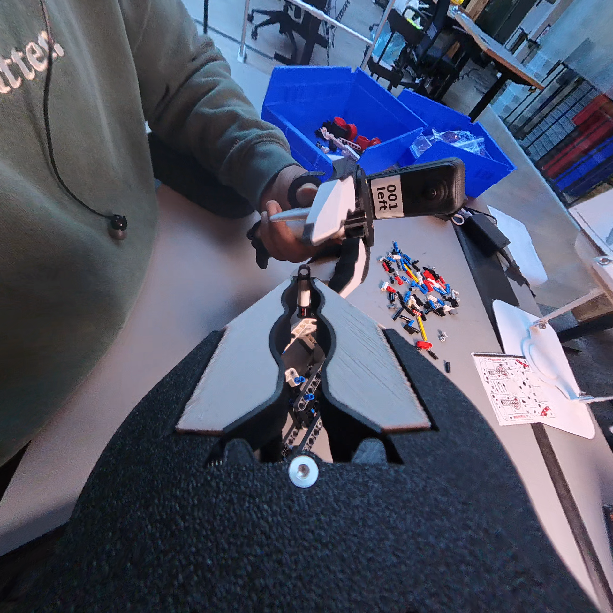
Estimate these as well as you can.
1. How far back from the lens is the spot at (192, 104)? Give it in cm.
Roughly 30.9 cm.
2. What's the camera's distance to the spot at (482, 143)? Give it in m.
Roughly 0.702 m.
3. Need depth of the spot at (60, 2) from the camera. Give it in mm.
Roughly 165 mm.
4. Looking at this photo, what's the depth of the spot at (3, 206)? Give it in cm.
Roughly 13.8 cm.
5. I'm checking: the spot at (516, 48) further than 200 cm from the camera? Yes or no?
Yes.
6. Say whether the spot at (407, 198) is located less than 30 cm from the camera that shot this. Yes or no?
Yes.
